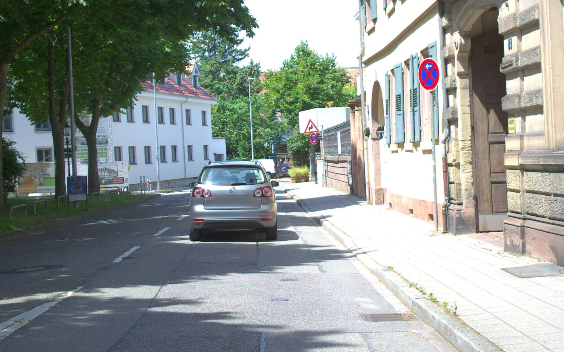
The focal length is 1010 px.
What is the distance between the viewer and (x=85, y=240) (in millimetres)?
22838

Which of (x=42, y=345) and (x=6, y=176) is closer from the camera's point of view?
(x=42, y=345)

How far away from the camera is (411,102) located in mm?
23803

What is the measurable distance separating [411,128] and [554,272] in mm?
12034

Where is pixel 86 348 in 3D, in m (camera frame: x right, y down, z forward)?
(-1.63, 1.47, 8.47)

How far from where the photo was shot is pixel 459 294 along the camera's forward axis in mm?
10789

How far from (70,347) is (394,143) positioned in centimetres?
2278

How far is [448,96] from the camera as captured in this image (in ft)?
61.7

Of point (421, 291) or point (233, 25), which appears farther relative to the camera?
point (233, 25)

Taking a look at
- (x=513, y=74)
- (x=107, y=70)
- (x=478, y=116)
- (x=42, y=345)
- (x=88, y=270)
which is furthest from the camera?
(x=107, y=70)

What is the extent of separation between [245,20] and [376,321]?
22.0 meters

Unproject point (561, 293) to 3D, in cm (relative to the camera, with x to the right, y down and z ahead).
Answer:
(289, 124, 1033)

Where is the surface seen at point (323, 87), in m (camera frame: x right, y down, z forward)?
(3.14, -6.06, 72.12)

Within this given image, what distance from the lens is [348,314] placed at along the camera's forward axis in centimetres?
1063

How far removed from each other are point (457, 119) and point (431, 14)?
335cm

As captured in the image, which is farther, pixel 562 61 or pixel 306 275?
pixel 306 275

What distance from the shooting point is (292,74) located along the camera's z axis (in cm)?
7362

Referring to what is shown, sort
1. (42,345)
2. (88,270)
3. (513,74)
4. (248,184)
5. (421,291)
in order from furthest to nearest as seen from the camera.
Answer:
(248,184)
(88,270)
(513,74)
(421,291)
(42,345)

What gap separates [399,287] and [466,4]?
6802mm

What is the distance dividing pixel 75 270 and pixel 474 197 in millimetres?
6894

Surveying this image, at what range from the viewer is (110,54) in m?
41.7

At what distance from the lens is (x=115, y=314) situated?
408 inches

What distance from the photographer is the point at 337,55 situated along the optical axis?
73838 millimetres
